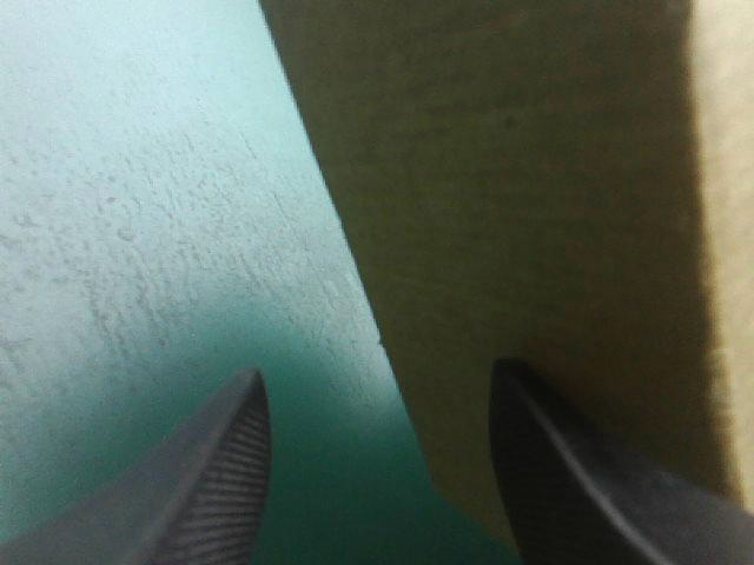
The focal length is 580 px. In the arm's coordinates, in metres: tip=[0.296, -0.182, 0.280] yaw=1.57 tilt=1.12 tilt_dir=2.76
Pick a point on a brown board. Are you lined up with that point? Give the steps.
Brown board: pixel (506, 199)
Spot straight below the gripper: (379, 405)
Offset right in the picture ≈ -0.005 m (as if seen from straight overhead; perspective puts the point's pixel right of the landing spot)
Offset up in the picture ≈ 0.022 m
Picture right, in the arm's axes = (cos(yaw), sin(yaw)) = (cos(1.57), sin(1.57)) = (0.001, 1.000)
Picture up, in the arm's axes = (-sin(yaw), cos(yaw)) = (-1.000, 0.001)
Move = offset right × picture right + offset up × picture up = -0.005 × (0.001, 1.000) + 0.022 × (-1.000, 0.001) = (-0.022, -0.005) m
Goal = tip + move = (0.296, -0.182) + (-0.022, -0.005) = (0.274, -0.187) m
Distance to move = √((-0.022)² + (-0.005)²) = 0.023 m
Lined up (within 0.02 m)? 0.023 ≥ 0.02, so no
